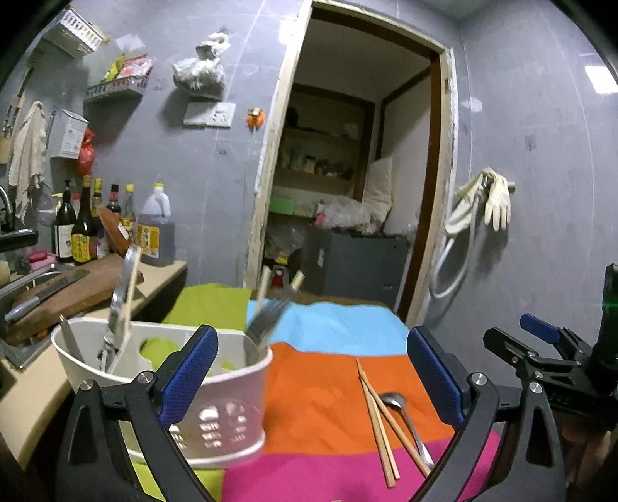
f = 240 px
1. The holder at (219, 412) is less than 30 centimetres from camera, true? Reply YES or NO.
YES
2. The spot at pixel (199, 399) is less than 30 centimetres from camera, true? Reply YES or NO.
YES
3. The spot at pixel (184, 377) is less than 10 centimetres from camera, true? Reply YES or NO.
YES
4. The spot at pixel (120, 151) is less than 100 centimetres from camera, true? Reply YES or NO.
YES
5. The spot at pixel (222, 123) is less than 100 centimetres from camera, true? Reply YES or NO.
YES
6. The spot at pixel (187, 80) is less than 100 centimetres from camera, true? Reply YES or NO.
YES
